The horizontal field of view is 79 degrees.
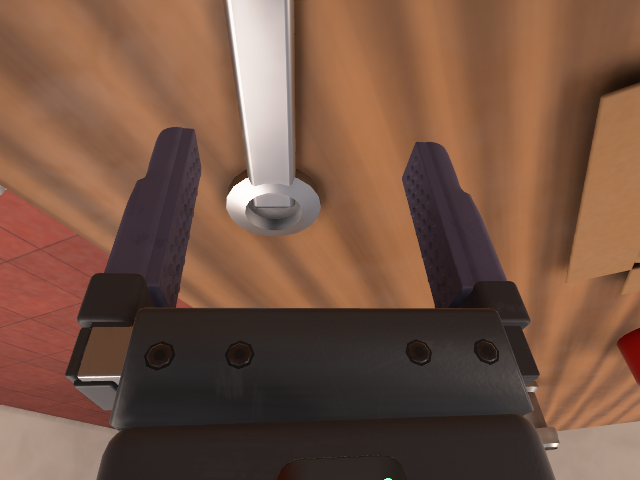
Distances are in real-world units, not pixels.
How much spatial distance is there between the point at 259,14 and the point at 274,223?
0.441ft

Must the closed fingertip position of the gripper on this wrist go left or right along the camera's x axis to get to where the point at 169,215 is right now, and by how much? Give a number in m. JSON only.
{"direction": "left", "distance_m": 0.033}

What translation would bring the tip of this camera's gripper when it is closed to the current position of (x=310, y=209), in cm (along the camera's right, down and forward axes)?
(-0.2, 0.9, 11.9)

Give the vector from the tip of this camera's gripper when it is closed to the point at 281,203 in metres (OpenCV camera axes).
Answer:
(-0.020, 0.005, 0.113)

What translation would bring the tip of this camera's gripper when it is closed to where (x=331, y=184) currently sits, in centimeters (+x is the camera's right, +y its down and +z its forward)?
(1.2, -0.7, 11.7)

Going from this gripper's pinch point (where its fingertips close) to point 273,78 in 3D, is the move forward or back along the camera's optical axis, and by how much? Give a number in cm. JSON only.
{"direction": "forward", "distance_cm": 4.7}

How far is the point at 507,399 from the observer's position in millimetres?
66

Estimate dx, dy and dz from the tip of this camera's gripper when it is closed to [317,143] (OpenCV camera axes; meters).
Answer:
(0.003, -0.026, 0.090)

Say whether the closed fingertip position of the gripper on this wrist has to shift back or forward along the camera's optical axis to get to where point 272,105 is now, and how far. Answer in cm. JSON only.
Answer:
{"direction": "forward", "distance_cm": 5.8}

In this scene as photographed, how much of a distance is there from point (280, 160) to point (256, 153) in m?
0.014

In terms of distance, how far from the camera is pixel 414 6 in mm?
162

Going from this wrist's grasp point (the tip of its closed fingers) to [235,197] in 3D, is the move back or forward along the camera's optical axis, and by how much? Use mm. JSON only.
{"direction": "forward", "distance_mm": 108}

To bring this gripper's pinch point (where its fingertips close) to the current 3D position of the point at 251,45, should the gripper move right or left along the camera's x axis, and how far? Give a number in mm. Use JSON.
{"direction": "left", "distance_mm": 24}

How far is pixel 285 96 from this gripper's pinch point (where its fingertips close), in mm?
68

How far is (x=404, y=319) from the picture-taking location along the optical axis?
0.073 metres

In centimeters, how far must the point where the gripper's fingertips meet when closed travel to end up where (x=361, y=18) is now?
8.0

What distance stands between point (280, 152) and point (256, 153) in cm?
1.3

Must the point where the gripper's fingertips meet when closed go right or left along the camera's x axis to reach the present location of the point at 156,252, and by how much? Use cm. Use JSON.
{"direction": "left", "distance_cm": 3.3}

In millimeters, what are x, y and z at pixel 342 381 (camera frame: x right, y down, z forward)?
(4, 24, 65)

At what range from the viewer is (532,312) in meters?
0.414
